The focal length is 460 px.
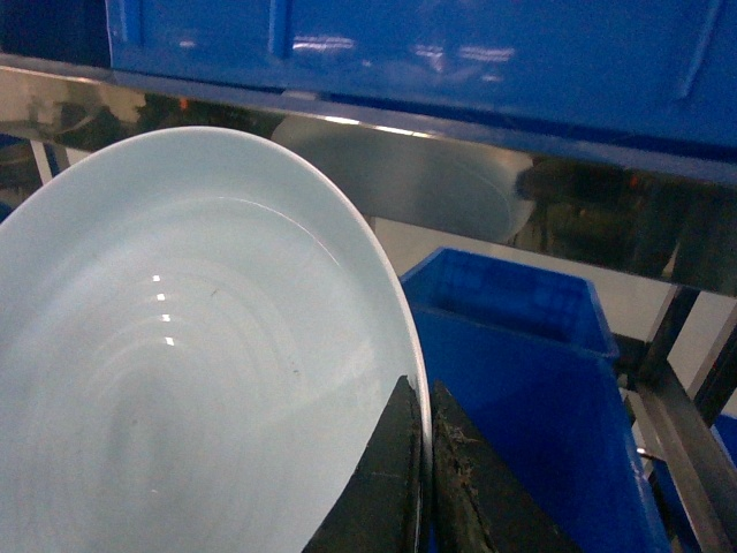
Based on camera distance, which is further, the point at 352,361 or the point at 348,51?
the point at 348,51

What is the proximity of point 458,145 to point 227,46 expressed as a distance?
0.16 metres

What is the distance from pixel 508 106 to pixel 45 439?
0.699ft

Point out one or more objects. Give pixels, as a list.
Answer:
- blue tray [518,421]

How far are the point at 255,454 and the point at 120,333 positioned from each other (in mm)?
63

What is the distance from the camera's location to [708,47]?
0.541ft

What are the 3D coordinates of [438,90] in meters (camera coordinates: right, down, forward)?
(0.030, -0.091, 0.214)

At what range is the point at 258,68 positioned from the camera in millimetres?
248

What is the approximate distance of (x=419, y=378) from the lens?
0.300 ft

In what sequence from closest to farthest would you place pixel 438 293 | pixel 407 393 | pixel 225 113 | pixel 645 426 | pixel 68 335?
pixel 407 393, pixel 68 335, pixel 225 113, pixel 645 426, pixel 438 293

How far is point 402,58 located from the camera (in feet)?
0.71

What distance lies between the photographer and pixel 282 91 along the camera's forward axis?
0.25 metres

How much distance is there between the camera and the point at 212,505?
11.9 centimetres

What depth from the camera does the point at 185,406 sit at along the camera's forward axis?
0.13 meters

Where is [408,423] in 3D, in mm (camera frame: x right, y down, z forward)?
(6, 24, 81)

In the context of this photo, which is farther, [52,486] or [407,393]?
[52,486]

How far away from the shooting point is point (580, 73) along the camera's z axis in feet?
0.61

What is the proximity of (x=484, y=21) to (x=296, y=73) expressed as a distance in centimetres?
9.8
